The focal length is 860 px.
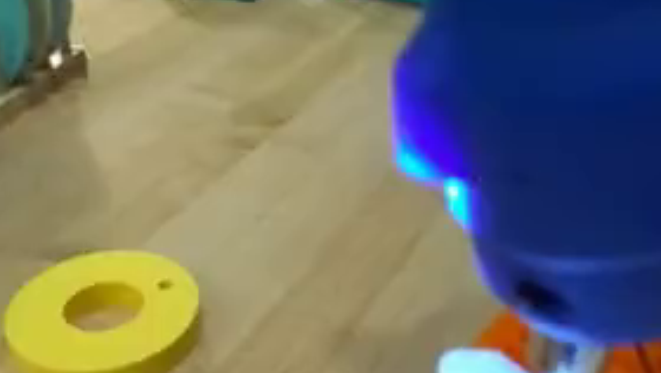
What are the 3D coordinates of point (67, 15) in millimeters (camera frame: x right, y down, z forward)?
(-180, -117, 621)

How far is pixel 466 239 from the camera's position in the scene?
483 mm

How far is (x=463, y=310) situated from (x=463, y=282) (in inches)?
0.95

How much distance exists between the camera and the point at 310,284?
450 millimetres

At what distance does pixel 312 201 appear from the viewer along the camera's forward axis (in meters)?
0.516

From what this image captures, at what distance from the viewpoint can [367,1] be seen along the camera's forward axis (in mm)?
800

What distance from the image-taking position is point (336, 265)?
46.3 cm

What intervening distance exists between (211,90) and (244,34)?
0.109 metres

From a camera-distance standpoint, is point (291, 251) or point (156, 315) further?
point (291, 251)

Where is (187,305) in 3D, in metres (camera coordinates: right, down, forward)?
(-0.067, 0.057, 0.412)

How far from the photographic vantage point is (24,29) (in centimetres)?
58.7

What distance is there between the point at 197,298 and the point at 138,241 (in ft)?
0.265

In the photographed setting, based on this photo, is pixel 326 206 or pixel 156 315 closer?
pixel 156 315

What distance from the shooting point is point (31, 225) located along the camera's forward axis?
495mm

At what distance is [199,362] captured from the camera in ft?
1.314

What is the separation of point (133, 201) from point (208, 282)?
0.302ft

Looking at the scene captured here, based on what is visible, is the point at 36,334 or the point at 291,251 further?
the point at 291,251
